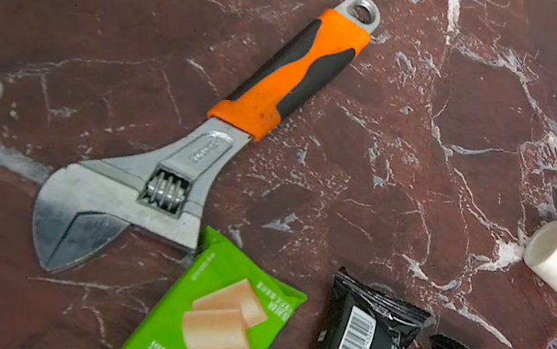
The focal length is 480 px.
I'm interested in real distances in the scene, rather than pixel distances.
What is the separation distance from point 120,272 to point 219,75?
9.5 centimetres

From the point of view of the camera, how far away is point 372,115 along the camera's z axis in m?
0.274

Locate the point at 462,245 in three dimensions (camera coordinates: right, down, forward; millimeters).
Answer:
(110, 40, 271)

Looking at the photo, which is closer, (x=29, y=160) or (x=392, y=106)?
(x=29, y=160)

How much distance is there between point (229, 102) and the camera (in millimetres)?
235

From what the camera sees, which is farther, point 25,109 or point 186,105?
point 186,105

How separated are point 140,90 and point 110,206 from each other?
55 millimetres

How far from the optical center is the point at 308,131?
25.9cm

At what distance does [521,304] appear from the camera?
0.902 ft

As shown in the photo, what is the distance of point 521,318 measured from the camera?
272 mm

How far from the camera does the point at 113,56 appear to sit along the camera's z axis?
23.8 cm

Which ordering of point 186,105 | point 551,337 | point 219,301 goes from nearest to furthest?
point 219,301 → point 186,105 → point 551,337

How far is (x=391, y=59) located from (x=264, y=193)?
0.115m

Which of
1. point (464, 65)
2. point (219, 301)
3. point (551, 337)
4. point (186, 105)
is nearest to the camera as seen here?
point (219, 301)

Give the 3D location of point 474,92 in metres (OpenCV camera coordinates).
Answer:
(0.133, -0.053, 0.307)

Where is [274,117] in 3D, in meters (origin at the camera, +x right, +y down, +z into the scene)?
(0.001, -0.025, 0.240)

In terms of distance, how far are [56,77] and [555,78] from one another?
0.329 meters

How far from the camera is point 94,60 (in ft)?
0.771

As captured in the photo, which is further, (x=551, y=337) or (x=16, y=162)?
(x=551, y=337)

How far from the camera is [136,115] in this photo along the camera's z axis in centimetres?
23.4

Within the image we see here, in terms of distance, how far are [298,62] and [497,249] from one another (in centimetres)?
16.1

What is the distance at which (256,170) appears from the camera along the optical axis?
0.244 metres

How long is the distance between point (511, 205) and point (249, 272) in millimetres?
182
